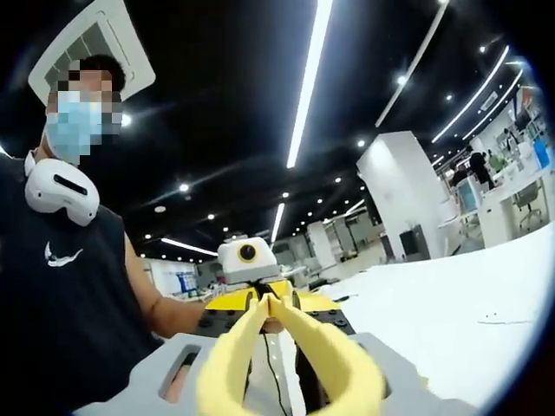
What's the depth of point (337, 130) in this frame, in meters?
Approx. 2.637 m
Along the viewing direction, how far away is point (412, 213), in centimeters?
Approx. 232.2 cm
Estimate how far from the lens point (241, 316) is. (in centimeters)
Approx. 7.3 cm
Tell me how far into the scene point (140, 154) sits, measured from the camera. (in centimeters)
Approx. 193.5 cm
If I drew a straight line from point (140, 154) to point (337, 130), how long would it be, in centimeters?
Approx. 298.2 cm
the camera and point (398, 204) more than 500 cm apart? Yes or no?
No
